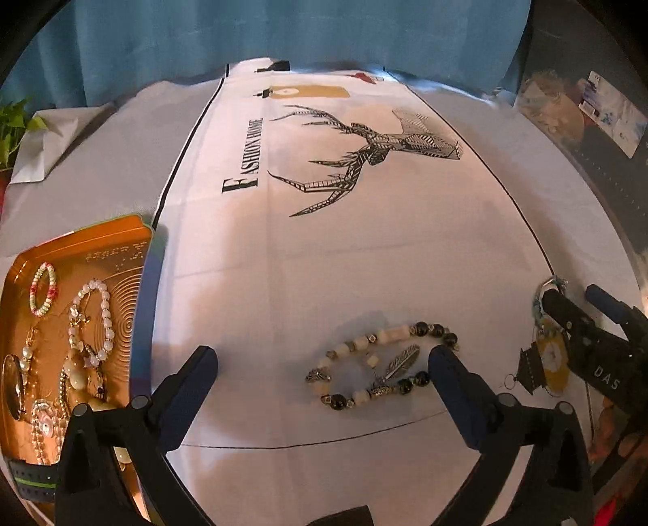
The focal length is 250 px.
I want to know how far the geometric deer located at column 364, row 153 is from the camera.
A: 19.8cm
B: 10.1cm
A: 19.8cm

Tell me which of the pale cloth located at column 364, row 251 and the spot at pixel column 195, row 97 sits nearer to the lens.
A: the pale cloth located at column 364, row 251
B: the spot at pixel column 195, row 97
A: the pale cloth located at column 364, row 251

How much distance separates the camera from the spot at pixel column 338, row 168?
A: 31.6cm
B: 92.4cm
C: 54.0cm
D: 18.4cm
D: 18.4cm

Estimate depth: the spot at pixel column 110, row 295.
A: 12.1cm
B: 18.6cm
A: 12.1cm

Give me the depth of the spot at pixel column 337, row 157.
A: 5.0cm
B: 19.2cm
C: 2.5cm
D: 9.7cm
B: 19.2cm

